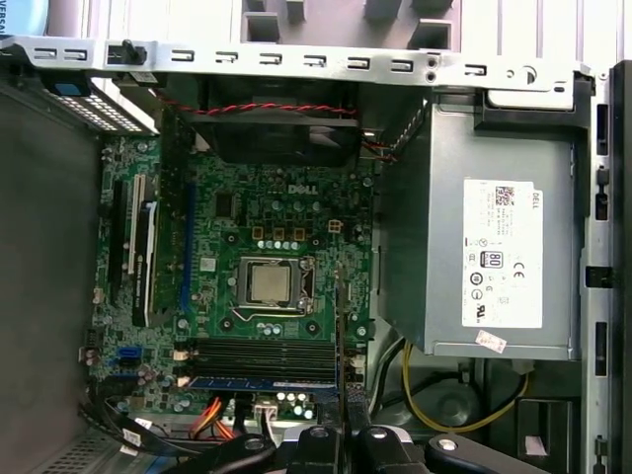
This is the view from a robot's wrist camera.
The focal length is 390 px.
Seen from the camera, which is farther off, the blue strip at [262, 382] or the grey power supply at [494, 257]? -> the blue strip
For this image, determine the depth of the spot at [373, 308]. -> It's 35 centimeters away.
Determine whether the spot at [107, 285] is located at a distance greater than 60 centimeters from the camera. (yes/no) -> no
How far away from the viewer does the spot at [262, 186] sit? -> Its depth is about 35 centimeters.
Depth estimate for the spot at [379, 260], please. -> Maybe 35 centimeters.
What distance separates the blue strip at [262, 382] from the grey power supply at [494, 257]? -> About 21 centimeters.
Find the real distance, not the image one, between the spot at [107, 285] and the spot at [244, 325]. -> Approximately 13 centimeters.
